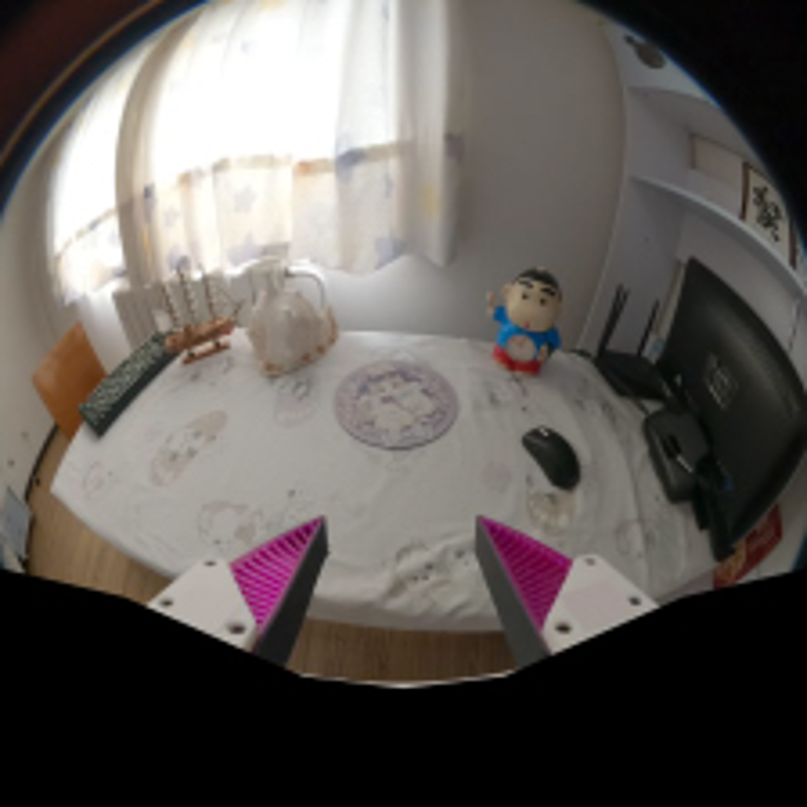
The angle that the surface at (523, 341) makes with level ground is 88°.
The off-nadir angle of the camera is 45°.
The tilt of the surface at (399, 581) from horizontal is 0°.
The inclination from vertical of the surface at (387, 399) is 90°.
